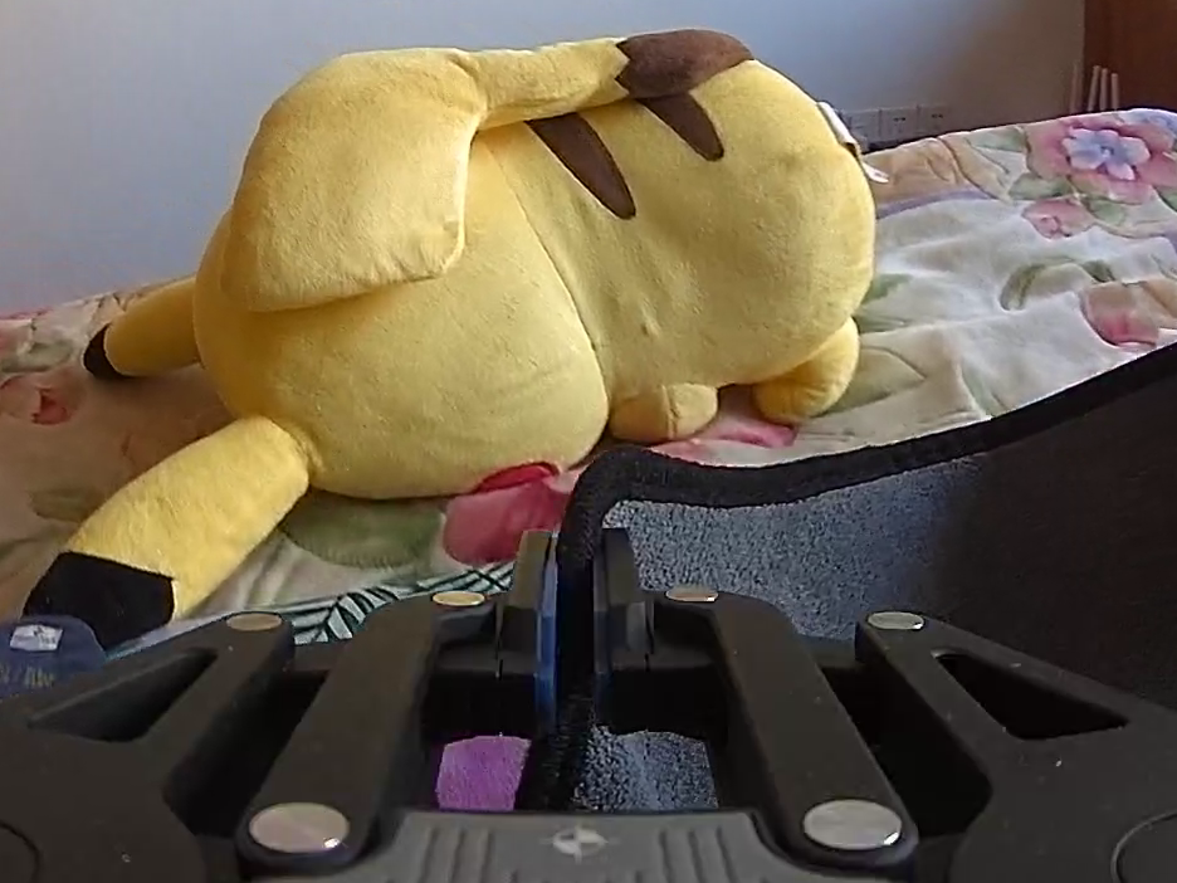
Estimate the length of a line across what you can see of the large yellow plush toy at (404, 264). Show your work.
Actual size ≈ 22.7 cm
Opposite edges: (338, 59), (476, 485)
Size in the image = sqrt((476 - 338)^2 + (485 - 59)^2) = 448 px
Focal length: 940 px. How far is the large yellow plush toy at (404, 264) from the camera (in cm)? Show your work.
Distance = focal length * actual size / size in the image = 940 * 22.7 / 448 = 47.6 cm
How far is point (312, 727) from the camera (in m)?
0.072
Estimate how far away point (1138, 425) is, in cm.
21.7
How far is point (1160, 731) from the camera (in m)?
0.065
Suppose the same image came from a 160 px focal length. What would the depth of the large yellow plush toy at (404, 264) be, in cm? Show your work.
Distance = focal length * actual size / size in the image = 160 * 22.7 / 448 = 8.1 cm
